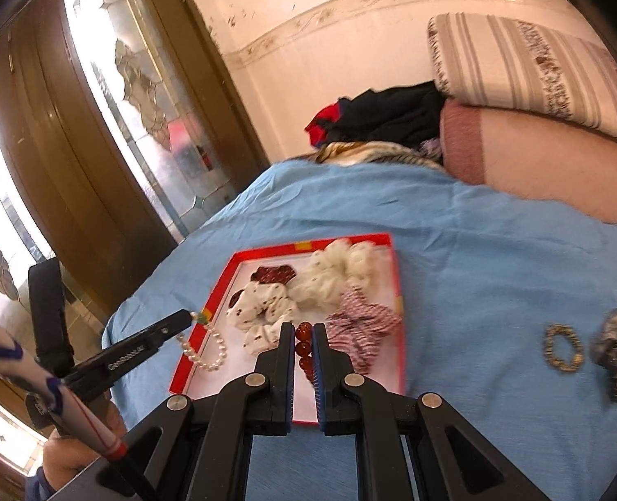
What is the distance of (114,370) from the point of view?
0.356ft

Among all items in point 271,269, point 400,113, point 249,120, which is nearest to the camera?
point 271,269

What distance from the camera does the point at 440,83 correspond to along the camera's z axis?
38.3 centimetres

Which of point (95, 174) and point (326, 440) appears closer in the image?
point (326, 440)

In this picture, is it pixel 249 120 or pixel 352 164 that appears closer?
pixel 352 164

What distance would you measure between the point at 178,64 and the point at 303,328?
1161 mm

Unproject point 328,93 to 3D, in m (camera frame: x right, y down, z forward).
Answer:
(0.085, -0.615, 0.845)

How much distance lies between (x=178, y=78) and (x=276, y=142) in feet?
1.934

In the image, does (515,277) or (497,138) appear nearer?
(515,277)

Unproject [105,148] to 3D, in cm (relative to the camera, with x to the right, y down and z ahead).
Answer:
(-70.3, -37.3, 61.4)

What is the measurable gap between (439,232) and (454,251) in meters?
0.040

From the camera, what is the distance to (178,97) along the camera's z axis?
78.7cm

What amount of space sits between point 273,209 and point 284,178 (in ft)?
0.415

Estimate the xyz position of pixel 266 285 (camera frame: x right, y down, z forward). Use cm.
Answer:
(-5.0, 4.2, 29.6)

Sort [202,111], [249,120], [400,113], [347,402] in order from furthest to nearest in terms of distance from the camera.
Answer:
[249,120] → [202,111] → [400,113] → [347,402]

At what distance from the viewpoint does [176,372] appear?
0.850 feet

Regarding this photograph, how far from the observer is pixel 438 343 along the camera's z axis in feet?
0.754

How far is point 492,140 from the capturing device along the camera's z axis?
386 mm

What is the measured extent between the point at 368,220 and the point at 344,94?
0.650 meters

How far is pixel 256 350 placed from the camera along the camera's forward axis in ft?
0.845

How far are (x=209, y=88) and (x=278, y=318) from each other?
106.9 cm

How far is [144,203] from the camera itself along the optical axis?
78.4 cm

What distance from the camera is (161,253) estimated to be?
2.860 ft
